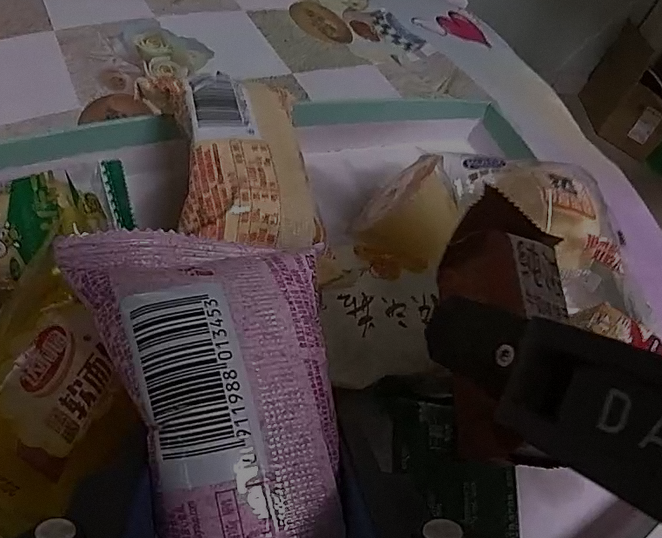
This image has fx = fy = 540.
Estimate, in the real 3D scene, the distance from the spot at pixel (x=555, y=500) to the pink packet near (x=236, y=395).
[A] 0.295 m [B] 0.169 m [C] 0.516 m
[B] 0.169 m
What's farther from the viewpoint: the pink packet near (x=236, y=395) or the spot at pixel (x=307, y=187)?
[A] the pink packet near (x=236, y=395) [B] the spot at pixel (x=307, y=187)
[B] the spot at pixel (x=307, y=187)
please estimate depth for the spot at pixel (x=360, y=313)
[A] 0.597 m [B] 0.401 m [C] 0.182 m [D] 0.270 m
[C] 0.182 m
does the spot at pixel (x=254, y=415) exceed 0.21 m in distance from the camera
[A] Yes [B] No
[B] No
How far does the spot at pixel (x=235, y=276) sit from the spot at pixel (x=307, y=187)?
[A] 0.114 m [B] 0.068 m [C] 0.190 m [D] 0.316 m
[B] 0.068 m
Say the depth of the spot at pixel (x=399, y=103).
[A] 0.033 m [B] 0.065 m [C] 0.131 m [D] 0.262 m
[D] 0.262 m
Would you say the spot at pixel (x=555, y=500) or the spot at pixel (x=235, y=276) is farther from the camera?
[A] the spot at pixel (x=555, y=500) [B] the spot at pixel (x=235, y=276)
[A] the spot at pixel (x=555, y=500)
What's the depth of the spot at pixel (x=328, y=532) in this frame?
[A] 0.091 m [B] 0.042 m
[A] 0.091 m
